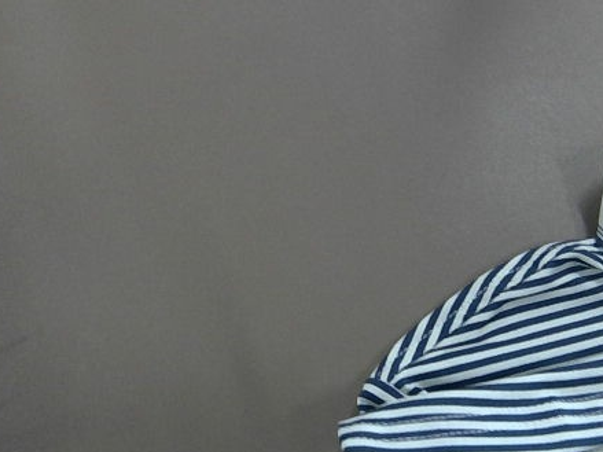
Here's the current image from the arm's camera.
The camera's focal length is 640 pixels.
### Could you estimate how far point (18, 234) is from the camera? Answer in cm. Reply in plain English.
Roughly 28.6 cm.

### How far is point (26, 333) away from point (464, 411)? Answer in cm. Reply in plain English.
approx 18.1 cm

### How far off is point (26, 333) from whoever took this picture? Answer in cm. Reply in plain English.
About 27.1 cm.

